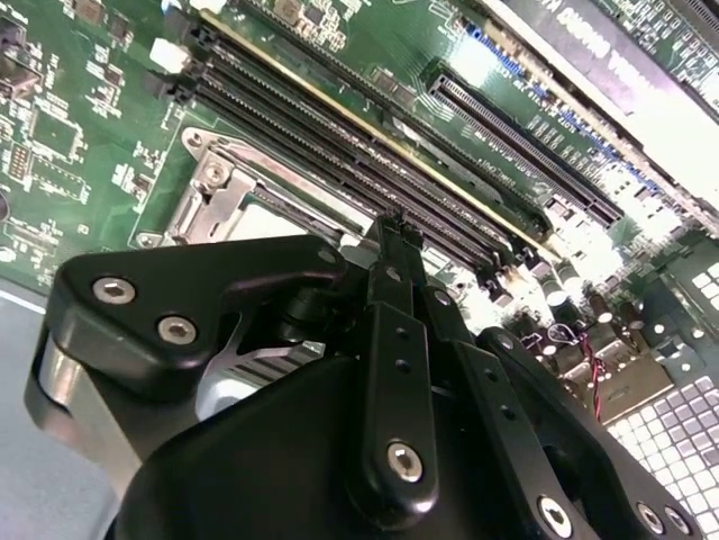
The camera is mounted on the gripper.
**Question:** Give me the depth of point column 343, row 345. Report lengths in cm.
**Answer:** About 10 cm from the camera.

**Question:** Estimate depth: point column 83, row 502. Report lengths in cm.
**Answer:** Close to 17 cm.

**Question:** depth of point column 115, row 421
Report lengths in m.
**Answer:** Roughly 0.07 m from the viewpoint.

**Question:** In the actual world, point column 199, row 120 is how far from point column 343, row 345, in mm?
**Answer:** Straight line: 106 mm.

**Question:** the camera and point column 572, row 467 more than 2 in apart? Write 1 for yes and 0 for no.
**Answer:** 1

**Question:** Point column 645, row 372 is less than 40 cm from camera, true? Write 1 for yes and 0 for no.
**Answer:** 1

